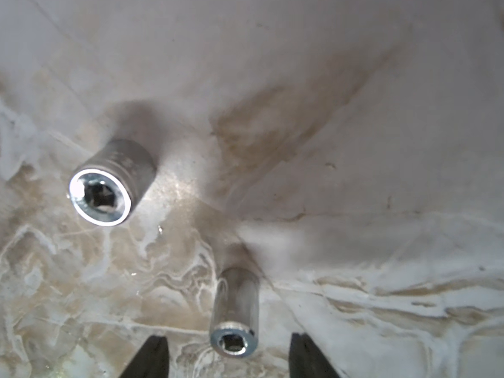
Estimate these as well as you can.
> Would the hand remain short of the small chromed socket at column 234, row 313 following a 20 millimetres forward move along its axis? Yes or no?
no
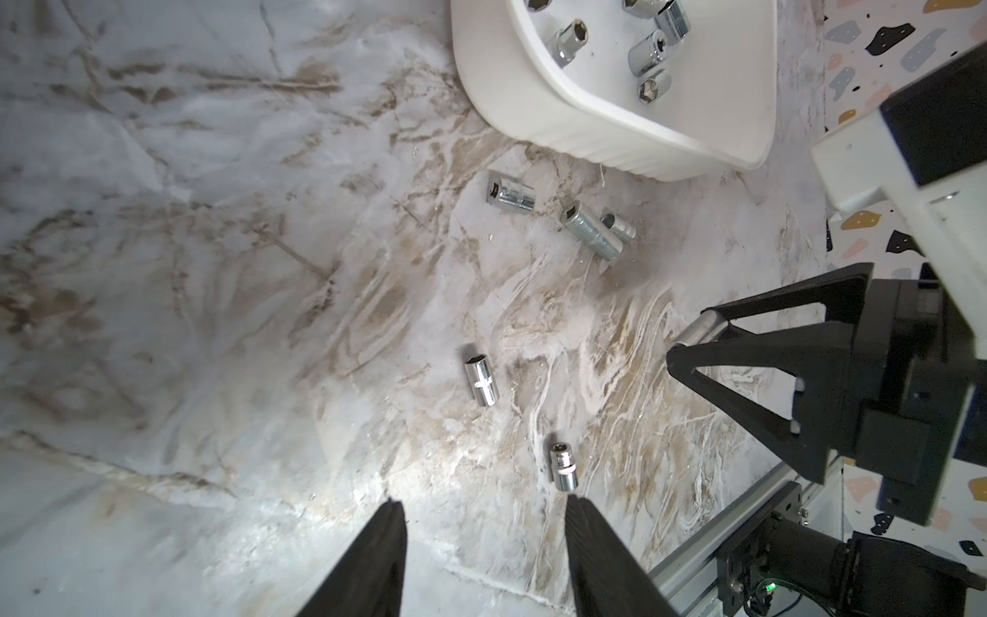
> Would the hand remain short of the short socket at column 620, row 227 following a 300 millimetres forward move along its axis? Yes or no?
no
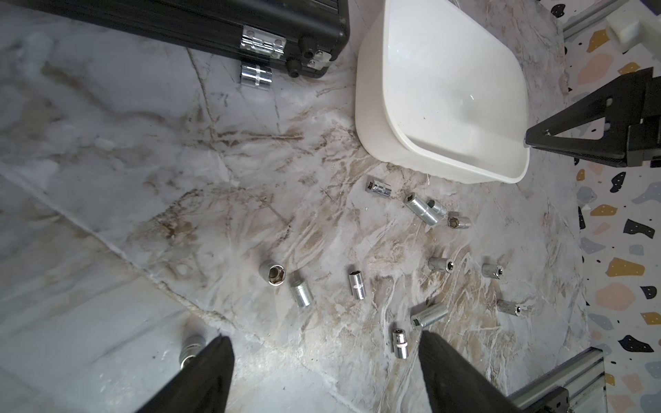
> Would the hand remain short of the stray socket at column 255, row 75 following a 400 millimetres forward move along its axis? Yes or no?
no
